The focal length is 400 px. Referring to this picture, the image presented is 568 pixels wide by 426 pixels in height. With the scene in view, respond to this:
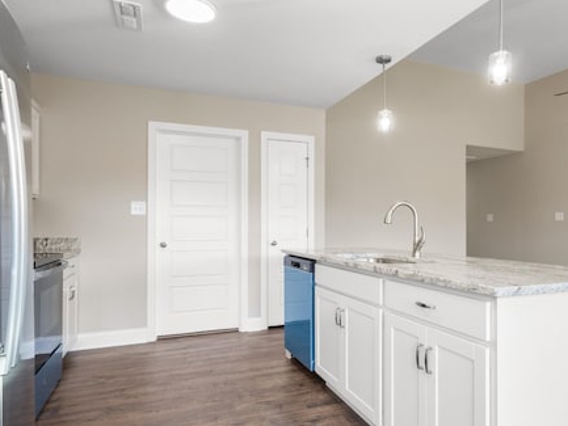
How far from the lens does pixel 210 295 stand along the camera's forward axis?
13.8 ft

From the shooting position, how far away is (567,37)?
431 cm

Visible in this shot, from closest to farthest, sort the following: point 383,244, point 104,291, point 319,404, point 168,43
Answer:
point 319,404
point 168,43
point 104,291
point 383,244

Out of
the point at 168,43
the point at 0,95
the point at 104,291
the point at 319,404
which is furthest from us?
the point at 104,291

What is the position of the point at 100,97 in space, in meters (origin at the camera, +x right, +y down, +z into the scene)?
(-1.64, -1.04, 3.88)

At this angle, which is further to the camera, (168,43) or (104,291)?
(104,291)

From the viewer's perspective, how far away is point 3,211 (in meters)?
1.18

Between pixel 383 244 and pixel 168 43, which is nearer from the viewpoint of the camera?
pixel 168 43

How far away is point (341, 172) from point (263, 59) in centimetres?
191

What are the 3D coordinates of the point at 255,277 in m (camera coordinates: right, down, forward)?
(-0.28, 0.67, 4.25)

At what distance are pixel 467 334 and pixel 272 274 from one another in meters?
3.07

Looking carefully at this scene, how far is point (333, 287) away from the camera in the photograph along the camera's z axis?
245 centimetres

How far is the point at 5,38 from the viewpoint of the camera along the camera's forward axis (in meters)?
1.25

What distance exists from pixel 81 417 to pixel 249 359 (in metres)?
1.23

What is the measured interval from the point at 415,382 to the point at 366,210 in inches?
132

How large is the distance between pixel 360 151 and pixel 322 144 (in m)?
0.60

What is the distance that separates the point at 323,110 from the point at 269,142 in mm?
738

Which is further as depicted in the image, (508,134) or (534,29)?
(508,134)

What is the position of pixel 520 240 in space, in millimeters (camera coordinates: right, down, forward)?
(3813, 443, 6035)

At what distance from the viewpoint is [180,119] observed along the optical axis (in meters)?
4.08

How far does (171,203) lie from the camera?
13.4 feet

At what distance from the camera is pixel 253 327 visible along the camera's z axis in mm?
4212

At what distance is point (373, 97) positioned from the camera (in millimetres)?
4901
